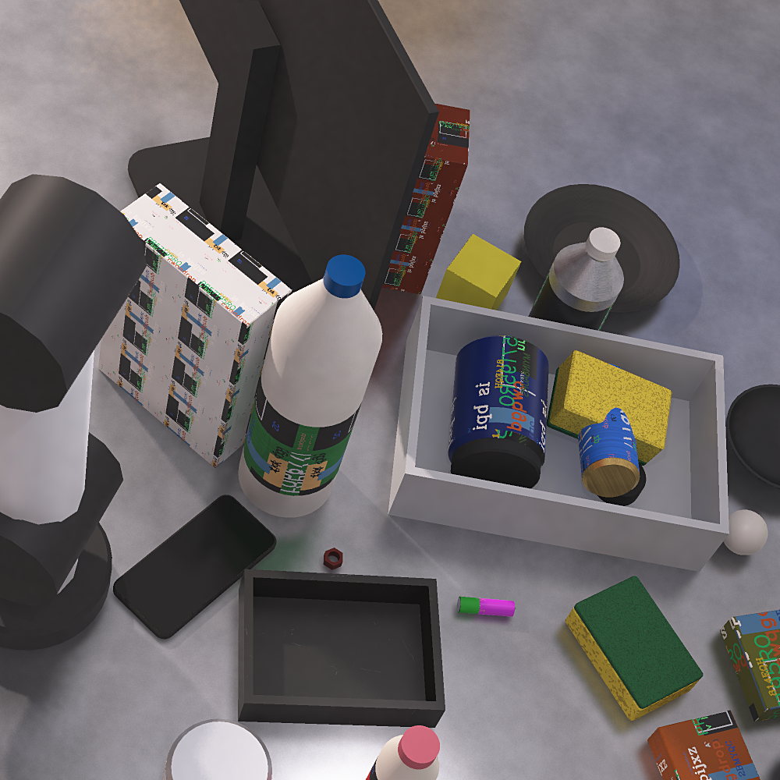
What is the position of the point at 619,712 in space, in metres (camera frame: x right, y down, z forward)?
(0.202, 0.283, 1.422)

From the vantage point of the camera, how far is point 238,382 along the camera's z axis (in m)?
1.368

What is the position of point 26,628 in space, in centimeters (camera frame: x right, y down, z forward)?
(-29.6, 19.4, 131.7)

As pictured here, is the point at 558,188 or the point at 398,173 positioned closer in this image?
the point at 398,173

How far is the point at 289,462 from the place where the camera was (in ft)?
4.546

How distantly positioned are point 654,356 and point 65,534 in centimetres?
62.1

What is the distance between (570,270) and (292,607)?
41.2cm

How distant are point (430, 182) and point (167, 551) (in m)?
0.414

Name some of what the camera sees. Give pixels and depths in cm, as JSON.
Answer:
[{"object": "plate", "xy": [618, 213], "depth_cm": 173.6}, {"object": "jar", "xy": [499, 411], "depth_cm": 146.3}]

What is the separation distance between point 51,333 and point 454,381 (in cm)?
60.2

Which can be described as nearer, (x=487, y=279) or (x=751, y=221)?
(x=487, y=279)

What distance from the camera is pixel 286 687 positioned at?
1.369 m

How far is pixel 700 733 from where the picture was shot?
1393 mm

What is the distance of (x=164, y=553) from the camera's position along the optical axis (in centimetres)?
140.9

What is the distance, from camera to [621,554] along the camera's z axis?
150.8cm

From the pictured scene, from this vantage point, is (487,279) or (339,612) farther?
(487,279)

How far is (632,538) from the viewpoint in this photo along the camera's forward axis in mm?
1481

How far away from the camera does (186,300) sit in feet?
4.365
